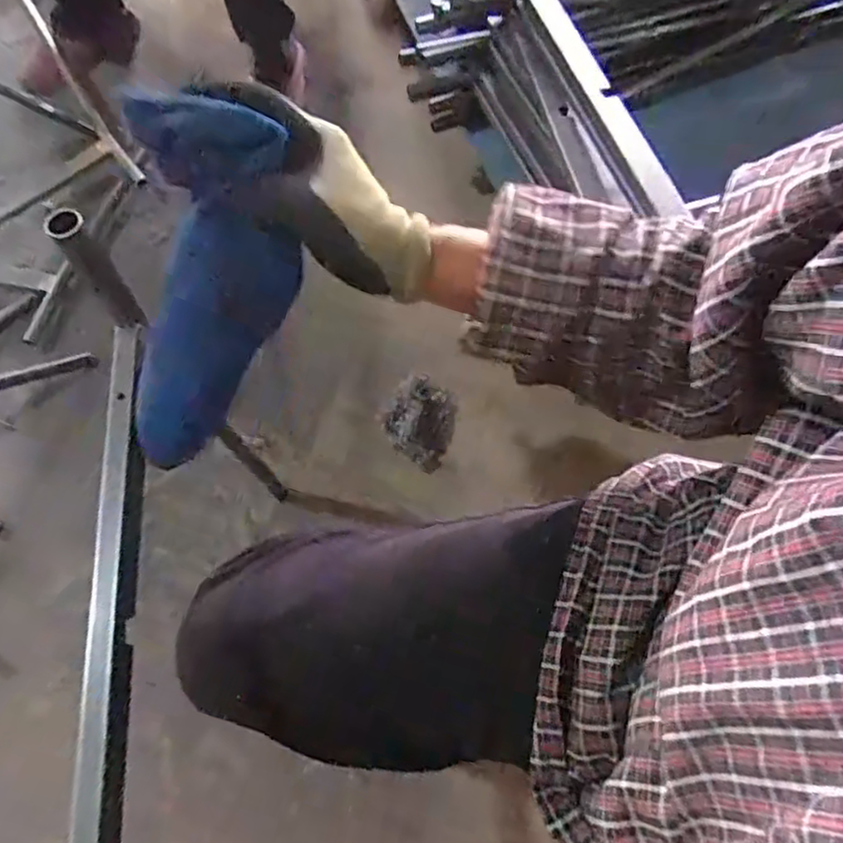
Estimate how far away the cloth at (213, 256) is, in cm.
41.3
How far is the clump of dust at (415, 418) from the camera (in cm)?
89.4
